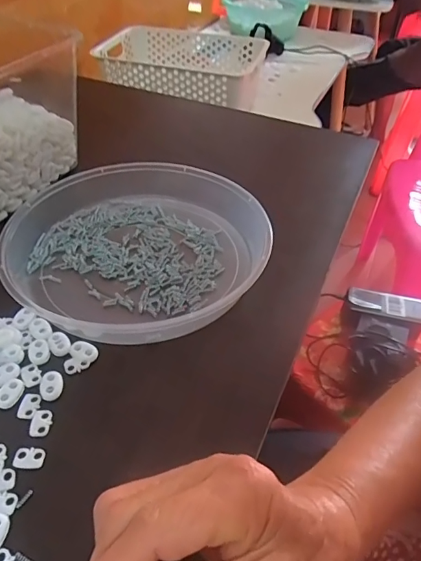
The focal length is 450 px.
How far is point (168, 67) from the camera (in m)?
0.849
